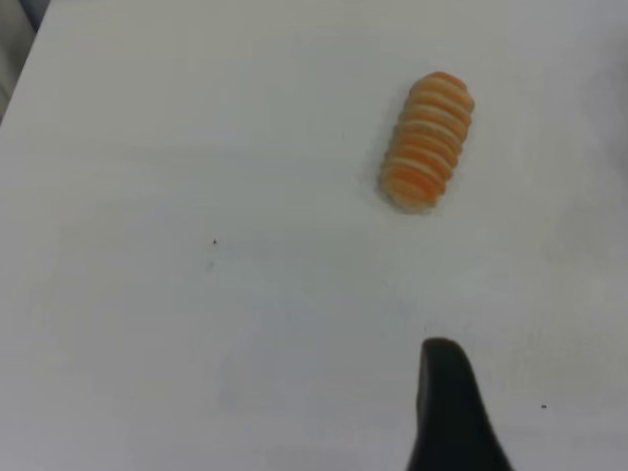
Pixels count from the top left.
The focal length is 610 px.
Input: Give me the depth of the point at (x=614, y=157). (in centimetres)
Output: 60.0 cm
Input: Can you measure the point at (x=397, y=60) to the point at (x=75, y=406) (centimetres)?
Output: 44.6 cm
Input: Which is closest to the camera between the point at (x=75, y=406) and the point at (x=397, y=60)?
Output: The point at (x=75, y=406)
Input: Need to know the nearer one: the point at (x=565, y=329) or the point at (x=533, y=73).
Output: The point at (x=565, y=329)
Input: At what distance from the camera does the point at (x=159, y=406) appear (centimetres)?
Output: 46.9 cm
